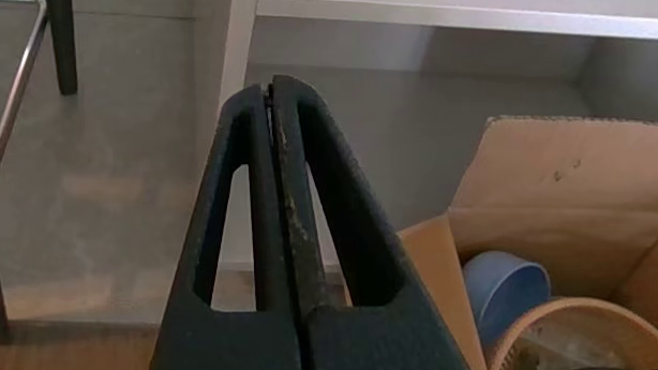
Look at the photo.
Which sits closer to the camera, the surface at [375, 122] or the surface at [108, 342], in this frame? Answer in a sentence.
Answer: Looking at the surface at [375, 122] and the surface at [108, 342], what sits nearer the lens is the surface at [108, 342].
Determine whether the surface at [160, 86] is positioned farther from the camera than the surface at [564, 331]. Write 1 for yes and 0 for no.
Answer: 1
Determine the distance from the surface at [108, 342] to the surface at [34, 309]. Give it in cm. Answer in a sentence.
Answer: The surface at [34, 309] lies at a distance from the surface at [108, 342] of about 9.8 cm.
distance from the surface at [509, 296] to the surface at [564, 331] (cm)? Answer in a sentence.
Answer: From the surface at [509, 296] to the surface at [564, 331] it is 6.3 cm.
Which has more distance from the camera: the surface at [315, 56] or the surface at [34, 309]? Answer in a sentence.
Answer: Of the surface at [34, 309] and the surface at [315, 56], the one sitting further away is the surface at [315, 56].
